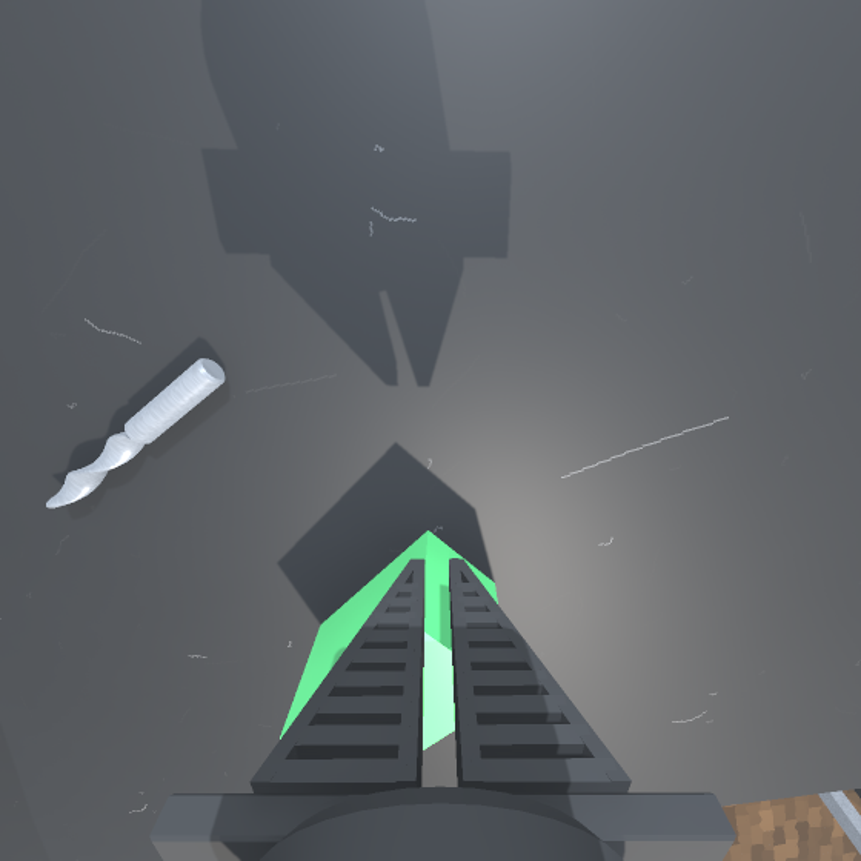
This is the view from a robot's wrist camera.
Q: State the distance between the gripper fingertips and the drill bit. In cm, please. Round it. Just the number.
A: 14
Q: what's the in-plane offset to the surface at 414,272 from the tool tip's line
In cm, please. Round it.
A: 1 to the left / 9 up
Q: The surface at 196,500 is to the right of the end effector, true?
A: No.
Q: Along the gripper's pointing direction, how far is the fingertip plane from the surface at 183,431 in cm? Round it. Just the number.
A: 6
